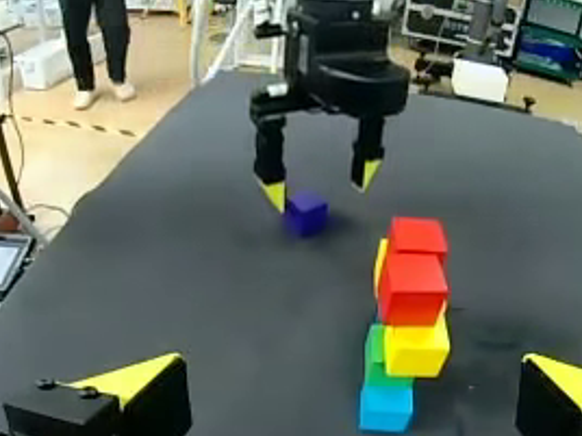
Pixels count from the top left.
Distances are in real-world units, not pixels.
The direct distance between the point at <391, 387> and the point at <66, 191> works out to 185.2 cm.
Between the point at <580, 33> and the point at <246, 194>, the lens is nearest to the point at <246, 194>.
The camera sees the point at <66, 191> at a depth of 180.0 cm.
